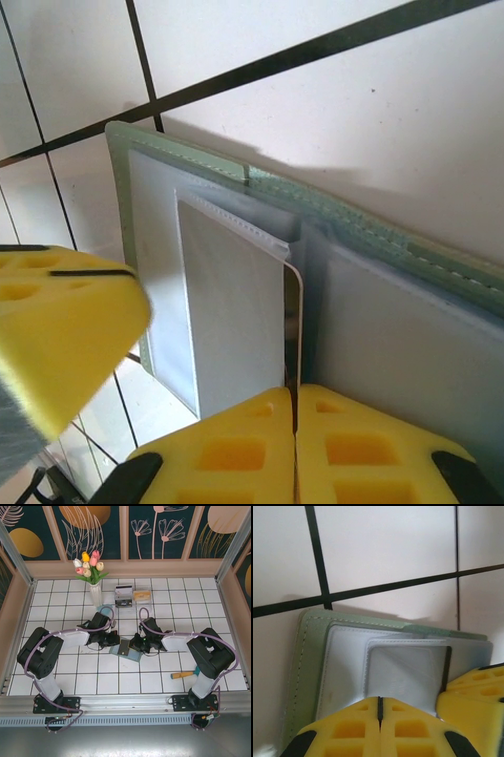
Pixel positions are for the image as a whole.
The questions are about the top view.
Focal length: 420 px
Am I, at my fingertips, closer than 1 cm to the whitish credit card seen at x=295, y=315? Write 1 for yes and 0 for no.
0
